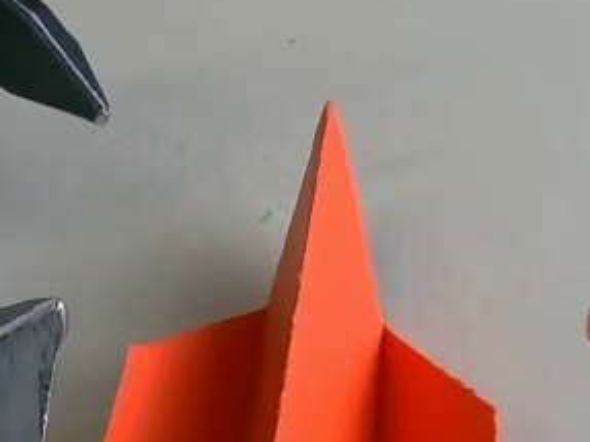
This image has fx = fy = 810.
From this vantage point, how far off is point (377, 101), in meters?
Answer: approximately 0.245 m
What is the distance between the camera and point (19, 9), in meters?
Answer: approximately 0.192 m
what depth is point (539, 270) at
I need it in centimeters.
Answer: approximately 20.1 cm
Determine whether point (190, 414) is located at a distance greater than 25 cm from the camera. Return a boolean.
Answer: false
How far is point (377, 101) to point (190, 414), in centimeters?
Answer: approximately 13.0 cm
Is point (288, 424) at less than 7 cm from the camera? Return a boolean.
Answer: false
